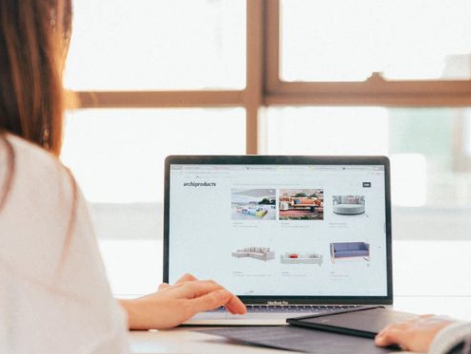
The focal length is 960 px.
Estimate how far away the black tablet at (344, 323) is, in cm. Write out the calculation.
Opposite edges: (302, 327), (417, 315)
Physical size: about 17.3 cm
Size in pixels = sqrt((417 - 302)^2 + (327 - 315)^2) = 116 px
Depth = focal length * physical size / size in pixels = 960 * 17.3 / 116 = 143.2 cm
